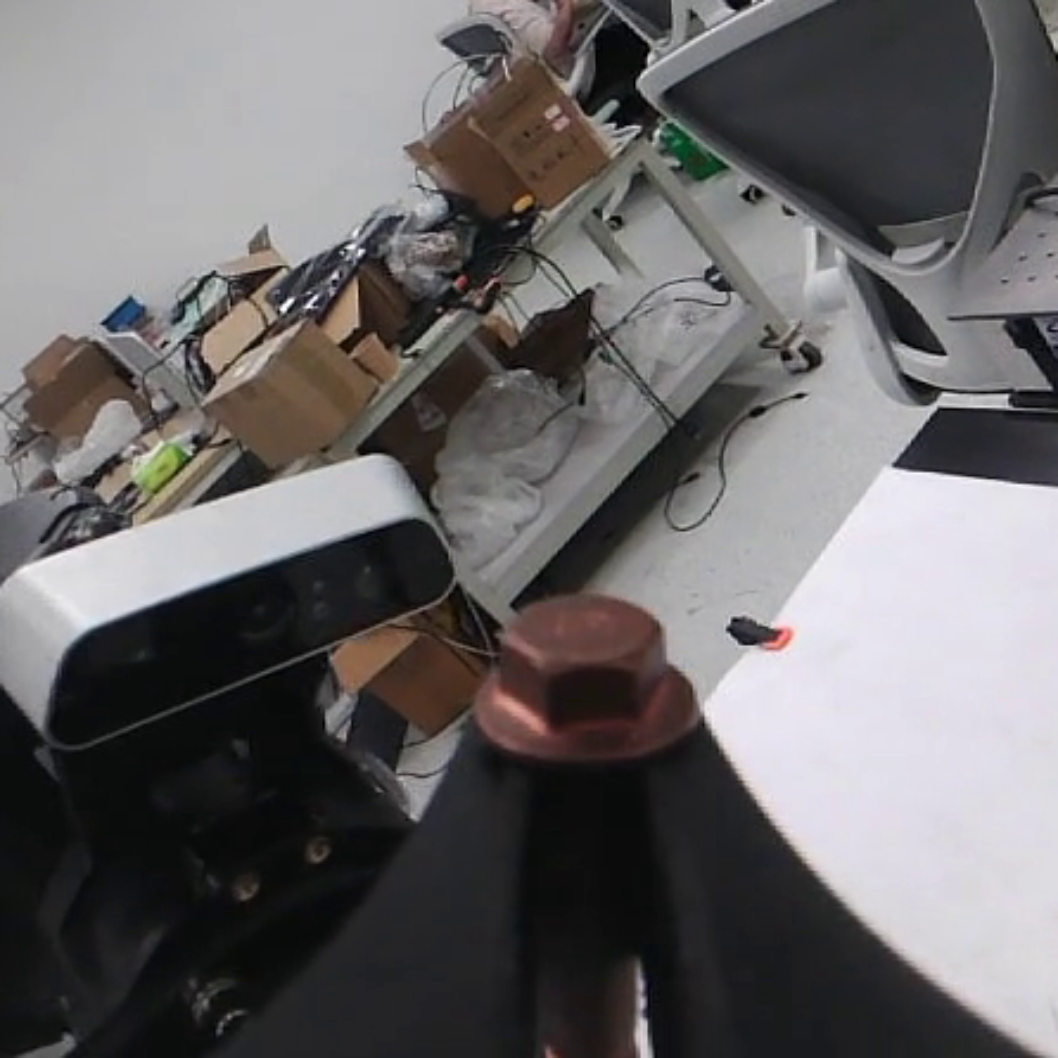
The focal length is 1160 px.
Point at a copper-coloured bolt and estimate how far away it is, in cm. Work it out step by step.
Position in the image: (582, 689)
Opposite edges: (489, 679), (686, 679)
Size in pixels = 686 - 489 = 197 px
Real size ≈ 1.8 cm
Depth = focal length * real size / size in pixels = 1160 * 1.8 / 197 = 10.6 cm
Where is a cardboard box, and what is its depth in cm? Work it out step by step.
Position in the image: (288, 399)
Opposite edges: (245, 444), (338, 346)
Size in pixels = sqrt((338 - 245)^2 + (444 - 346)^2) = 135 px
Real size ≈ 28.1 cm
Depth = focal length * real size / size in pixels = 1160 * 28.1 / 135 = 241.5 cm
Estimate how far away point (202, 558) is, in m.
0.226
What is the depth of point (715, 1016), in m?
0.068
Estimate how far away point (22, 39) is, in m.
3.843
